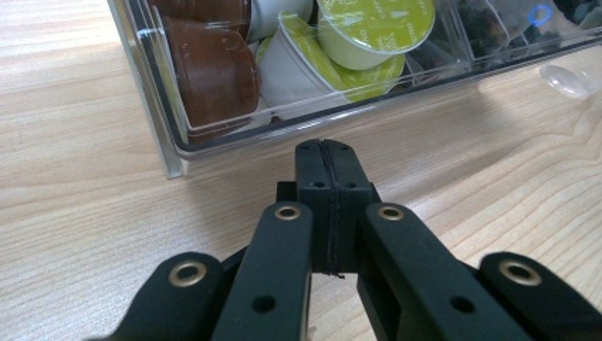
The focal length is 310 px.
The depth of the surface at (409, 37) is 5.0 in.
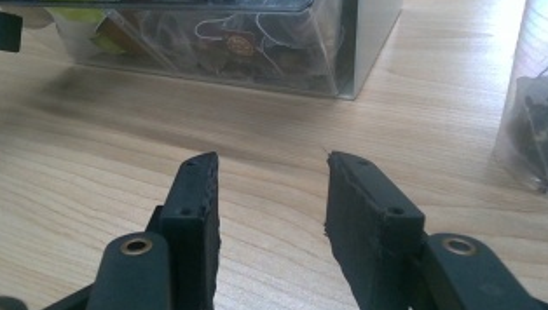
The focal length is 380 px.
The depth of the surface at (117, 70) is 12.3 in.
